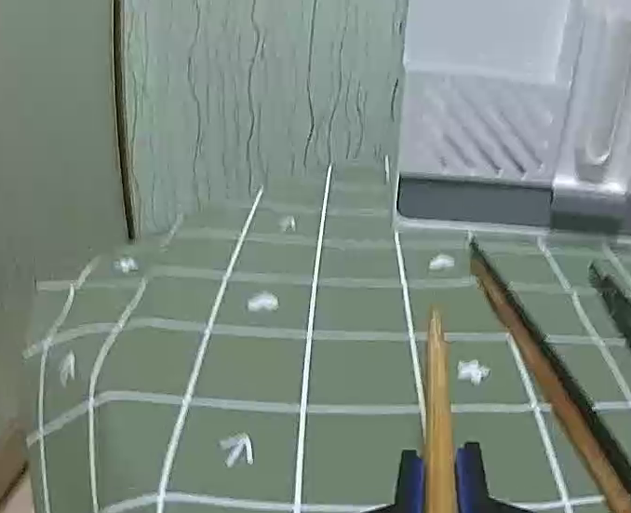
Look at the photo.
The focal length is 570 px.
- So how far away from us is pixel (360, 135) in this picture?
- 774 mm.
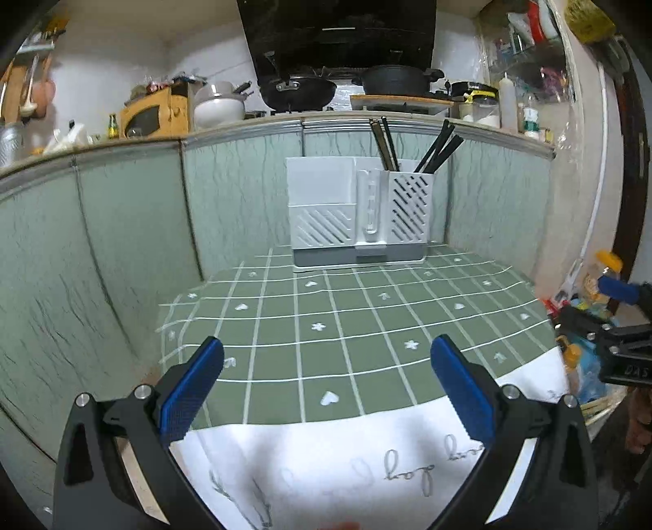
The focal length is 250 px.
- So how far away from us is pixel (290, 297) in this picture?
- 345 mm.
